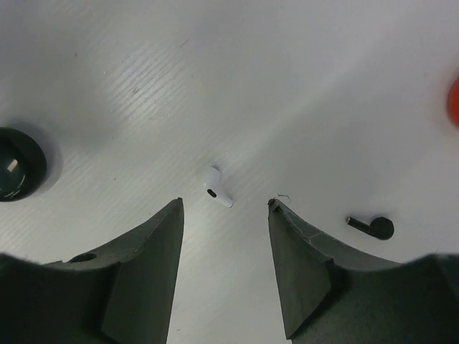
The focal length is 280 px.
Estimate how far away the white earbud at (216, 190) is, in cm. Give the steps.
True span ≈ 2.7 cm
Opposite edges: (207, 169), (222, 204)
Apparent span = sqrt((222 - 207)^2 + (204 - 169)^2) = 38 px
Distance from the camera = focal length * true span / apparent span = 280 * 2.7 / 38 = 19.9 cm
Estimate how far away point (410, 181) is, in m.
0.198
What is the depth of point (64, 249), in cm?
20.7
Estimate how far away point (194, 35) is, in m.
0.177
